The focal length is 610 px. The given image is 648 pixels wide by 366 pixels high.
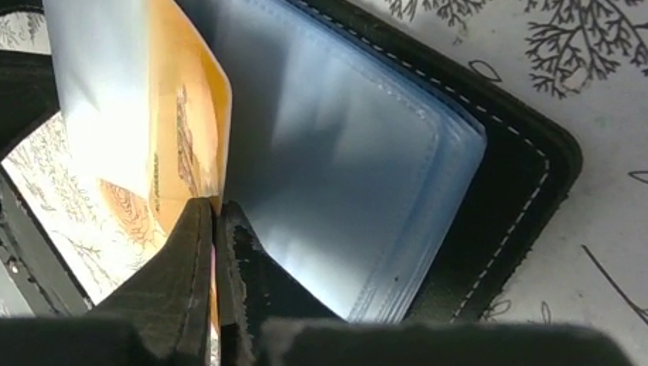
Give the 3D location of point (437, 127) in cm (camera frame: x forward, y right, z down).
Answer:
(10.2, 1.8, -0.9)

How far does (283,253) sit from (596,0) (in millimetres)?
86

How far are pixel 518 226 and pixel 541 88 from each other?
23 millimetres

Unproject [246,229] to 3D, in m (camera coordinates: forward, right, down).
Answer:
(0.120, -0.015, 0.009)

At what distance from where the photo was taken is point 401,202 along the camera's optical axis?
0.114m

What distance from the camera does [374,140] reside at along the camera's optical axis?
0.367 ft

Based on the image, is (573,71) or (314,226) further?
(314,226)

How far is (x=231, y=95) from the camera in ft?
0.420

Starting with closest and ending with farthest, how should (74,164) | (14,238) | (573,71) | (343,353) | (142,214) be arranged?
(343,353), (573,71), (142,214), (74,164), (14,238)

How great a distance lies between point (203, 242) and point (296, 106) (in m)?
0.033

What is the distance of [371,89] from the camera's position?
10.8 centimetres

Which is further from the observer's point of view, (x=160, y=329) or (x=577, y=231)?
(x=577, y=231)

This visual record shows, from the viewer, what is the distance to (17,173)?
0.316 m

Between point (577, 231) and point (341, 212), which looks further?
point (341, 212)

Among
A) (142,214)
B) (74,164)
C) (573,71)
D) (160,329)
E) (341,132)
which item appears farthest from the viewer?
(74,164)

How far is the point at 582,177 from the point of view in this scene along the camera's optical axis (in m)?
0.100

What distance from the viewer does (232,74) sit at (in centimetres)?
13.3

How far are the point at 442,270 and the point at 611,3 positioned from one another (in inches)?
2.20

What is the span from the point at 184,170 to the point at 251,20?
4.9 cm

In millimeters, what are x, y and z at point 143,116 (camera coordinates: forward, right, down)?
(174, -53, -19)

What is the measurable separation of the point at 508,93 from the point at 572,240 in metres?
0.026

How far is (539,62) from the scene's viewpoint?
0.096 m

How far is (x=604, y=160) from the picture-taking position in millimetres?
96
